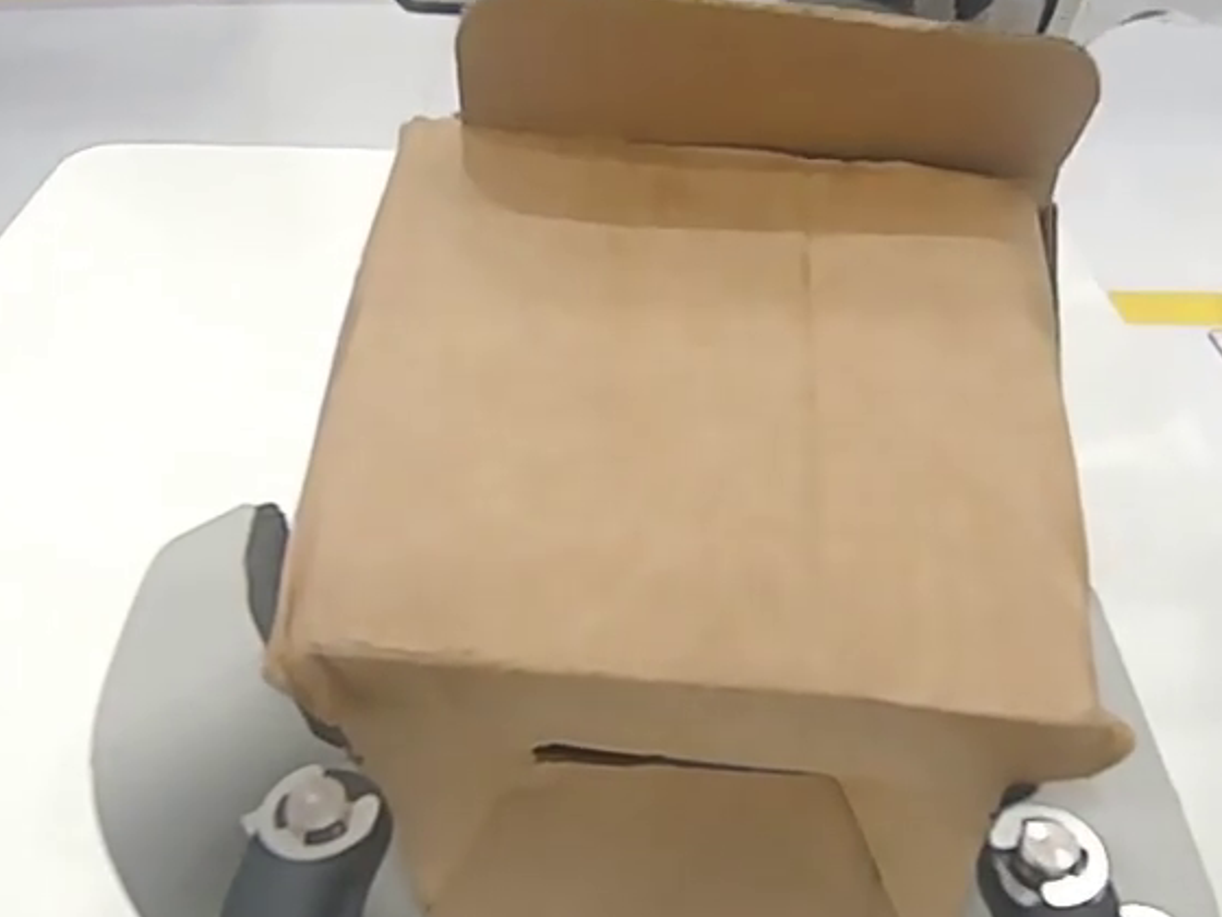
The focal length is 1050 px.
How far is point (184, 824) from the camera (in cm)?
9.1
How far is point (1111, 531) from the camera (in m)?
0.436
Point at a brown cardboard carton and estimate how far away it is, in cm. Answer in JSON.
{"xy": [703, 457], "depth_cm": 10.4}
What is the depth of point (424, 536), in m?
0.097
